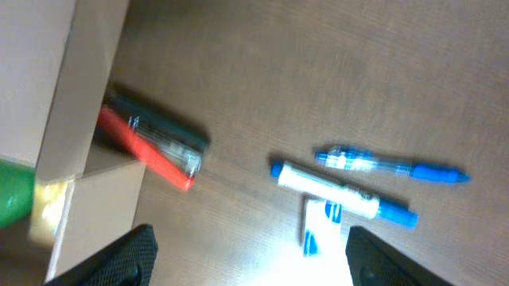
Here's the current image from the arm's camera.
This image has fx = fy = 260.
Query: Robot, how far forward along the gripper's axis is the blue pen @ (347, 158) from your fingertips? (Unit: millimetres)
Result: 136 mm
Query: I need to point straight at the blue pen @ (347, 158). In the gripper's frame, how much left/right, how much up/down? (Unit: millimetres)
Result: 85 mm right, 39 mm down
